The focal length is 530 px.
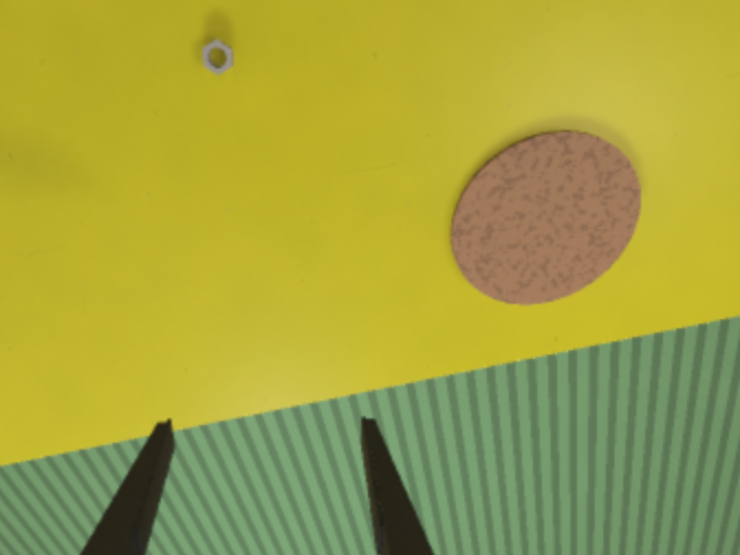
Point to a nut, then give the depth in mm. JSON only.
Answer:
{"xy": [208, 60], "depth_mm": 235}

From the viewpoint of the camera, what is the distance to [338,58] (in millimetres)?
249

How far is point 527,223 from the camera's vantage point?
29.9cm

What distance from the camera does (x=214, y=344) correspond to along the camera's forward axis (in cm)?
31.5

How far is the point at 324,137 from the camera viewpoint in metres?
0.27

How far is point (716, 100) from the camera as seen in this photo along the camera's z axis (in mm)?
284

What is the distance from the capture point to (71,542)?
136.6cm

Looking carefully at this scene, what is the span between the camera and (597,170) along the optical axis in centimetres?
28.9

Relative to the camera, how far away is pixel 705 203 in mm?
311

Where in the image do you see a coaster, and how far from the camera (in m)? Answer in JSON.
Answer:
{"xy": [545, 216], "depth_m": 0.298}
